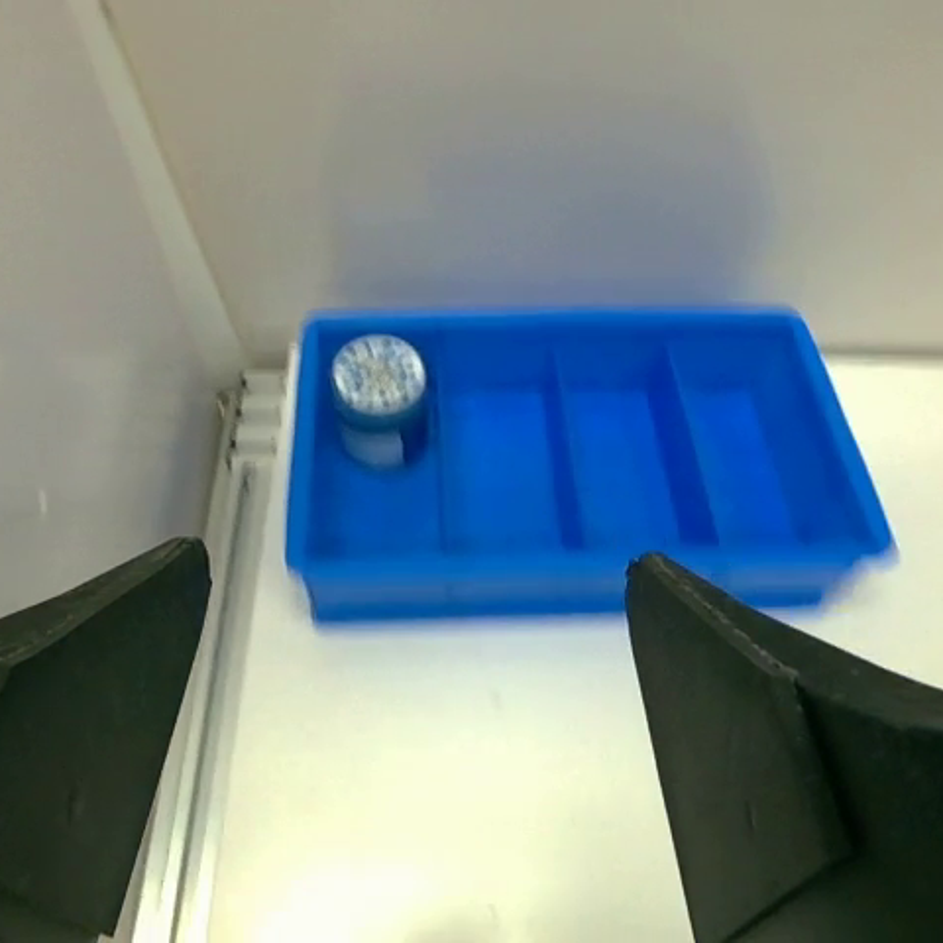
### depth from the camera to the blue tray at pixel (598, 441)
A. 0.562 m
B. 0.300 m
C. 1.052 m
A

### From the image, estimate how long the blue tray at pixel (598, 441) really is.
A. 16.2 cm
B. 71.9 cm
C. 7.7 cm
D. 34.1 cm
D

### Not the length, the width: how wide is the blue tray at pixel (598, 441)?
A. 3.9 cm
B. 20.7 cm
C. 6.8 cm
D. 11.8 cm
B

